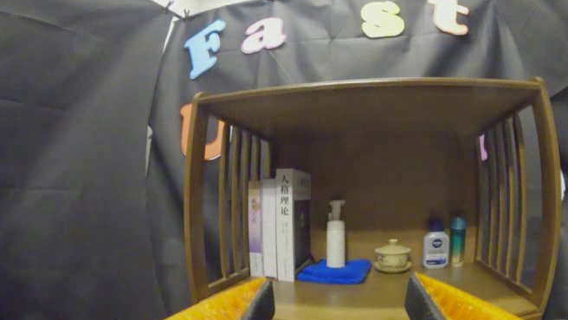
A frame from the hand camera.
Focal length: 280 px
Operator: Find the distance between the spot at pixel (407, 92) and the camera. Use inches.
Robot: About 14.3in.
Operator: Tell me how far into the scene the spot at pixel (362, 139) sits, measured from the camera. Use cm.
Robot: About 68.6cm.
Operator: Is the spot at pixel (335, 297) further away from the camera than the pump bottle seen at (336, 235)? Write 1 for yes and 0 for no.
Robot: 0
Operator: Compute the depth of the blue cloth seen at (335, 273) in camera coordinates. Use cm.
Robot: About 52.4cm.
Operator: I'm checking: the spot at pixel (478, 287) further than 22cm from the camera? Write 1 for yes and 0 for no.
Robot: 1
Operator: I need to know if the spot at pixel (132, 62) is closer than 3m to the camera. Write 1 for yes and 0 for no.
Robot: 1
